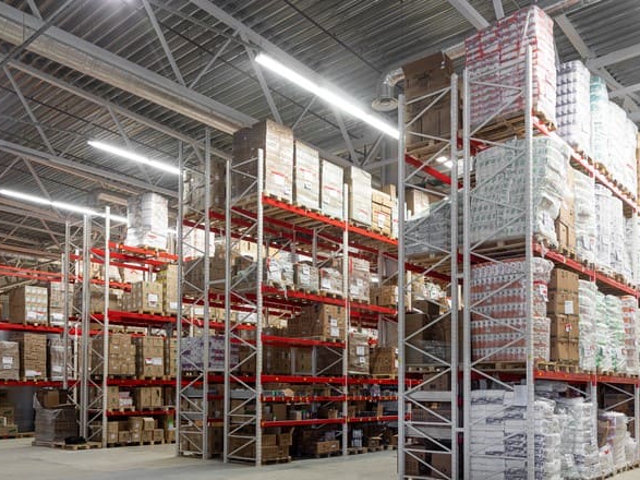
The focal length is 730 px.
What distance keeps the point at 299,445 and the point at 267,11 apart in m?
7.18

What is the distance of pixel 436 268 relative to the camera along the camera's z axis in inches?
392

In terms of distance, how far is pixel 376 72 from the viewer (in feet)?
46.2

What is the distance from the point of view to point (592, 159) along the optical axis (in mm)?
9609

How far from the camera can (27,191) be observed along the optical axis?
71.0 ft

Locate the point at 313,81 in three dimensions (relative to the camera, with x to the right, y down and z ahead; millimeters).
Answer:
(-101, -2470, 11419)

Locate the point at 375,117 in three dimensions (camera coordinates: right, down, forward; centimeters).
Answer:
(99, -218, 1302)

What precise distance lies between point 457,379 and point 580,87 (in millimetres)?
4110

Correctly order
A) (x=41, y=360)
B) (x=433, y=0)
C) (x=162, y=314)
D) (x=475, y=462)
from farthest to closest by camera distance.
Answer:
1. (x=41, y=360)
2. (x=162, y=314)
3. (x=433, y=0)
4. (x=475, y=462)

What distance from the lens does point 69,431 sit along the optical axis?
1422 cm

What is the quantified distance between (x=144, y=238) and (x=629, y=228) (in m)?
9.56

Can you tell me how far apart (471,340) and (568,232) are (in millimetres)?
1779

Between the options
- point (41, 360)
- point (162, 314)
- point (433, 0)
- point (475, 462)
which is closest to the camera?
point (475, 462)

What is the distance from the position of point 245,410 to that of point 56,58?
6.23 m

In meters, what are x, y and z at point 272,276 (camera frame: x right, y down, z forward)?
(-0.76, 0.58, 11.66)

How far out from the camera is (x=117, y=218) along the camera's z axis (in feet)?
60.5

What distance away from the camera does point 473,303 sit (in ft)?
27.7

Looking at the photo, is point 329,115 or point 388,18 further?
point 329,115

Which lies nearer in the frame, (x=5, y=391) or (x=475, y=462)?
(x=475, y=462)

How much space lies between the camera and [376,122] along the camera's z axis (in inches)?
514

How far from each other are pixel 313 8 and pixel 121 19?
3111 millimetres

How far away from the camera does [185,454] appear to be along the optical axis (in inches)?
482

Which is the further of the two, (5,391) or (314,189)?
(5,391)
